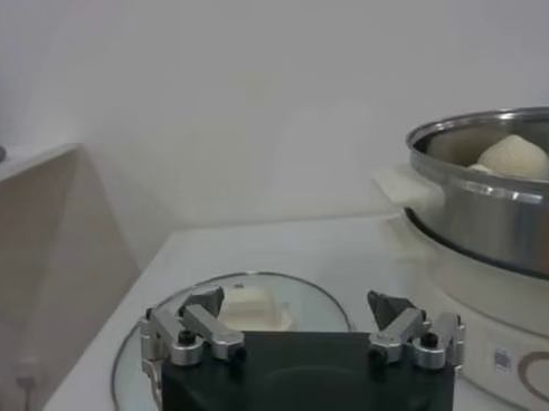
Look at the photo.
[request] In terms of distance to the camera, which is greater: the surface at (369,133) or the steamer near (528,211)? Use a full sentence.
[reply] Of the surface at (369,133) and the steamer near (528,211), the more distant from the viewpoint is the surface at (369,133).
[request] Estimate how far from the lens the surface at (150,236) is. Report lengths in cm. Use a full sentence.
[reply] The distance from the camera to the surface at (150,236) is 81.0 cm.
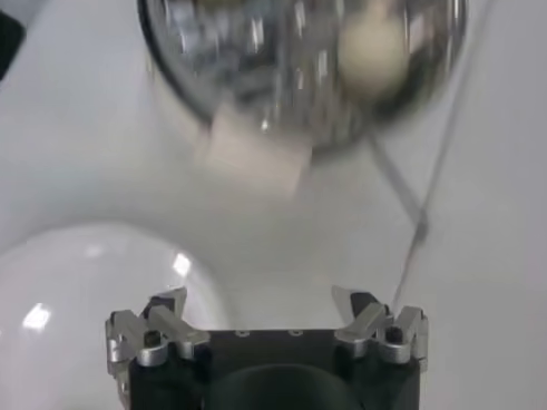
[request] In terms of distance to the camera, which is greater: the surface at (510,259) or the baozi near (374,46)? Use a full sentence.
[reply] Of the surface at (510,259) and the baozi near (374,46), the more distant from the viewpoint is the surface at (510,259).
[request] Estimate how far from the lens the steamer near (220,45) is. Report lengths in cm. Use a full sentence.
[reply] The distance from the camera to the steamer near (220,45) is 34.0 cm.
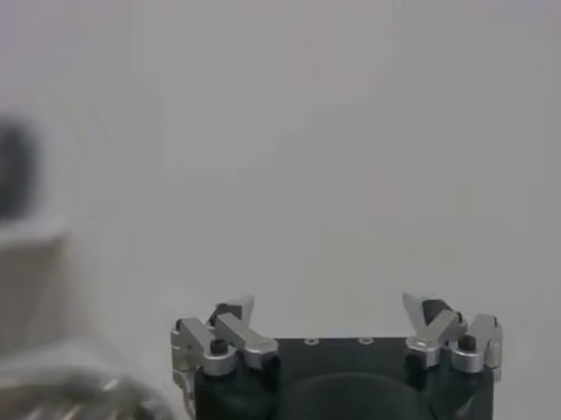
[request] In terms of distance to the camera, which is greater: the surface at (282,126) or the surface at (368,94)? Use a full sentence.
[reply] Of the surface at (282,126) and the surface at (368,94), the more distant from the viewpoint is the surface at (282,126).
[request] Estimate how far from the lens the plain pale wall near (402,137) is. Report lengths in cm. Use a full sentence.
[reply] The distance from the camera to the plain pale wall near (402,137) is 44.0 cm.
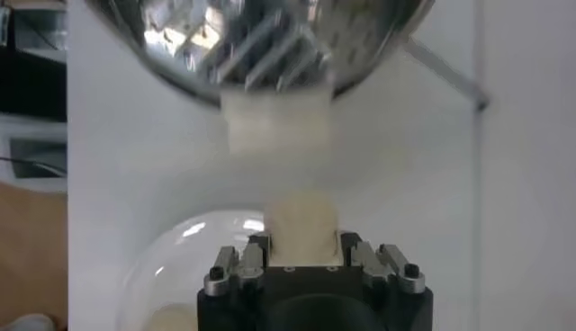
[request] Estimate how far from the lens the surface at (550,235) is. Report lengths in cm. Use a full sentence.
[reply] The distance from the camera to the surface at (550,235) is 43.2 cm.
